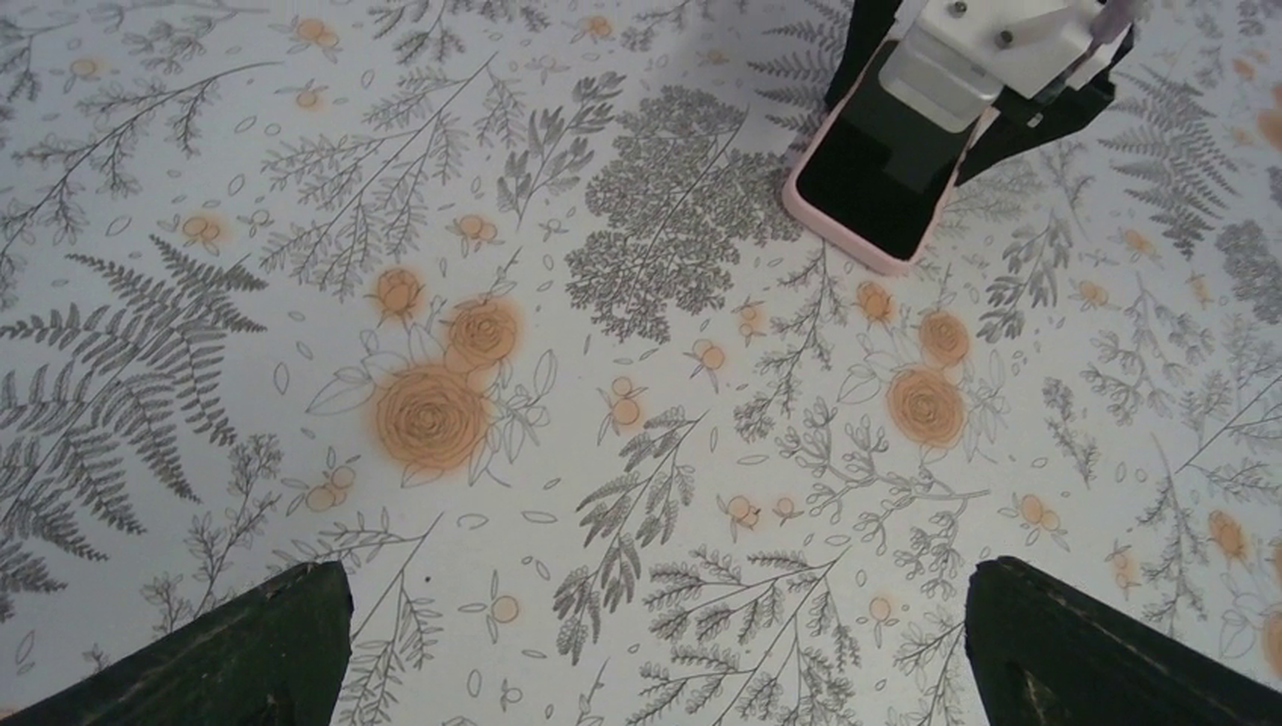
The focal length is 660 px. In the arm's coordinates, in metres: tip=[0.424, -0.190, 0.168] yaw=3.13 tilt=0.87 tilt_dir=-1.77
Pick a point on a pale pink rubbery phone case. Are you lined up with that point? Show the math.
Pale pink rubbery phone case: at (803, 210)
Going straight down, the gripper lands at: (565, 628)
Gap right in the image ~ 0.108 m
Gap up in the image ~ 0.192 m
Image right, in the arm's axes = (cos(yaw), sin(yaw)) = (cos(3.13), sin(3.13)) = (-1.000, 0.012)
Image up, in the arm's axes = (-sin(yaw), cos(yaw)) = (-0.012, -1.000)
Move = gap right * image right + gap up * image up = 0.108 * (-1.000, 0.012) + 0.192 * (-0.012, -1.000) = (-0.110, -0.191) m
Goal = tip + move = (0.424, -0.190) + (-0.110, -0.191) = (0.314, -0.381) m
Distance to move = sqrt((-0.110)**2 + (-0.191)**2) = 0.220 m
Lined up (within 0.02 m)? 0.220 >= 0.02, so no
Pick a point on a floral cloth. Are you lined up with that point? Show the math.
Floral cloth: at (439, 336)
Going straight down, the gripper lands at: (565, 628)
Gap right in the image ~ -0.056 m
Gap up in the image ~ 0.110 m
Image right, in the arm's axes = (cos(yaw), sin(yaw)) = (cos(3.13), sin(3.13)) = (-1.000, 0.012)
Image up, in the arm's axes = (-sin(yaw), cos(yaw)) = (-0.012, -1.000)
Move = gap right * image right + gap up * image up = -0.056 * (-1.000, 0.012) + 0.110 * (-0.012, -1.000) = (0.055, -0.111) m
Goal = tip + move = (0.424, -0.190) + (0.055, -0.111) = (0.479, -0.301) m
Distance to move = sqrt(0.055**2 + (-0.111)**2) = 0.124 m
Lined up (within 0.02 m)? 0.124 >= 0.02, so no
